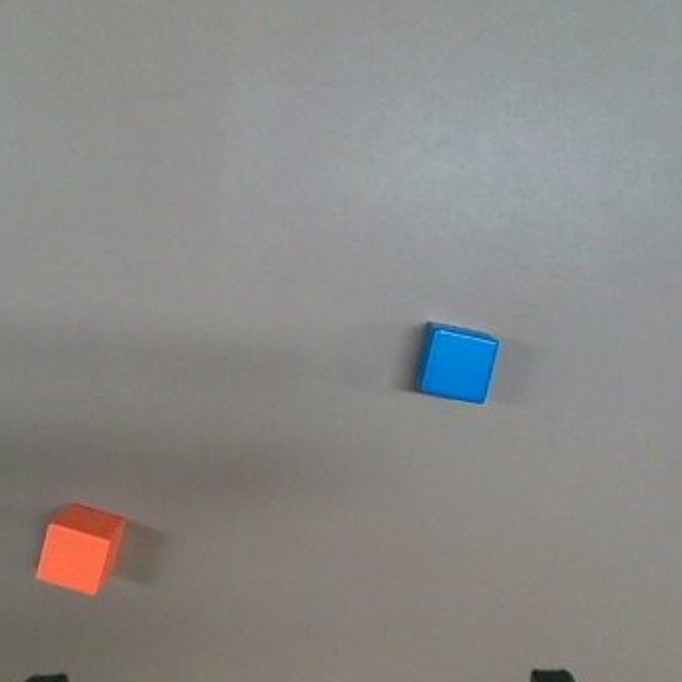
the blue block at pixel x=457, y=363 aperture needed ... 0.051 metres
estimated depth of the blue block at pixel x=457, y=363 ... 0.583 metres
the blue block at pixel x=457, y=363 ↔ the red block at pixel x=81, y=540 distance ... 0.322 metres
object width the red block at pixel x=81, y=540 ... 0.057 metres
